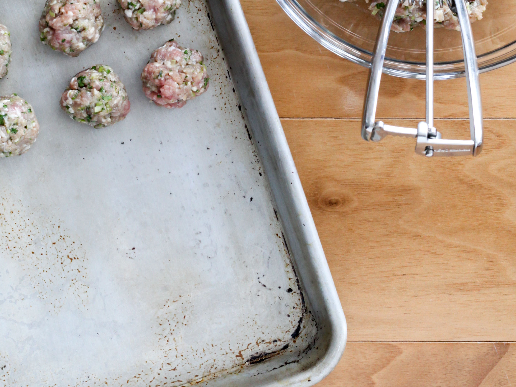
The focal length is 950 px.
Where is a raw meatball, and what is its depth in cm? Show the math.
Pixel: (174, 76)
Endpoints: (145, 93), (203, 58)
Apparent span = √((203 − 145)² + (93 − 58)²) = 68 px
Actual span ≈ 4.1 cm
Depth = focal length × actual span ÷ apparent span = 950 × 4.1 ÷ 68 = 57.3 cm
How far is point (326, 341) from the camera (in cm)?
57.7
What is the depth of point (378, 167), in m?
0.613
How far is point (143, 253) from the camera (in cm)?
59.0
